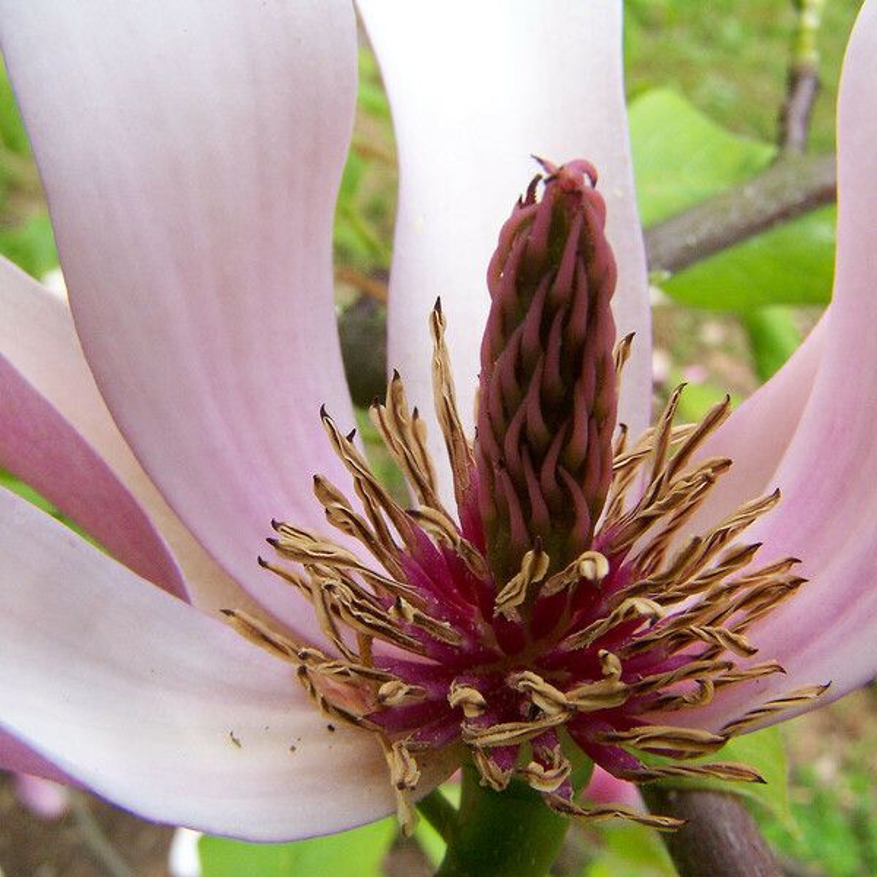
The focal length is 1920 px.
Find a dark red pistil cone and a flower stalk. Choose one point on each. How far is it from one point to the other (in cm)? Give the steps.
Dark red pistil cone: at (547, 374), depth ≈ 10.9 cm
Flower stalk: at (502, 832), depth ≈ 11.3 cm
Offset in the image plane ≈ 2.7 cm
Depth offset = 11.3 - 10.9 = 0.4 cm
Distance = sqrt(offset in the image plane^2 + depth offset^2) = sqrt(2.7^2 + 0.4^2) = 2.7 cm
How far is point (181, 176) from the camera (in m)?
0.11
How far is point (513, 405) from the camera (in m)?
0.11
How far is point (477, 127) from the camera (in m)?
0.13
